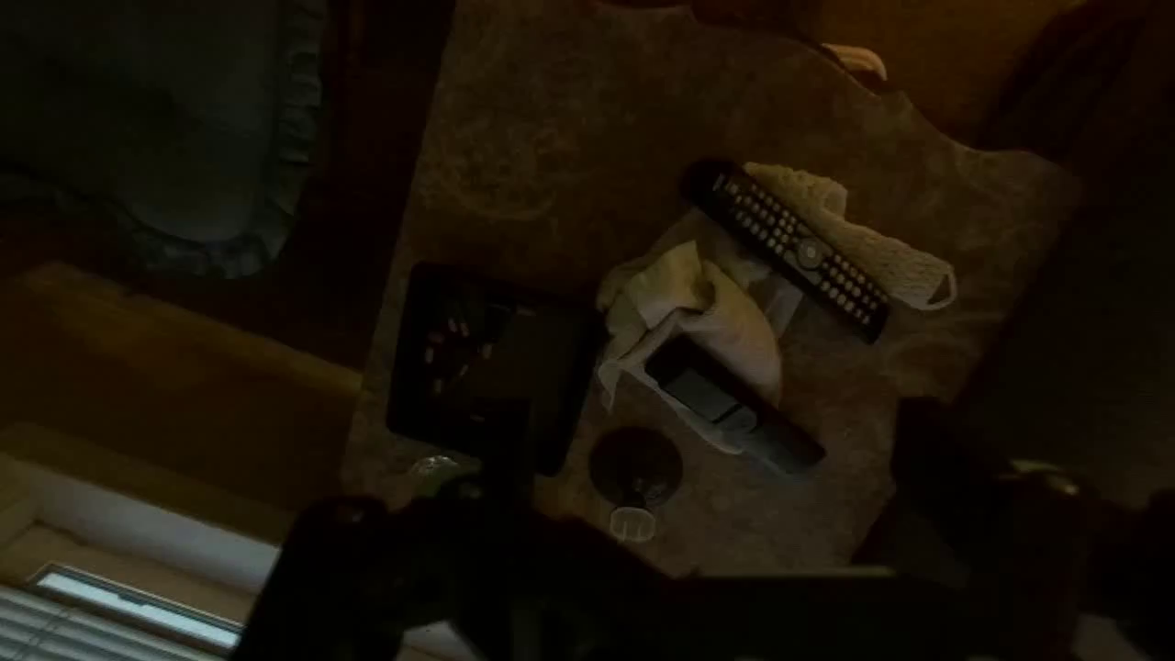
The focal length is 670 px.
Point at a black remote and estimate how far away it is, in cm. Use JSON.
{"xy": [760, 221], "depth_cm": 53.5}
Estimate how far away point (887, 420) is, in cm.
63.4
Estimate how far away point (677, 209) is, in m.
0.58
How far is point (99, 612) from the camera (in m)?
0.76
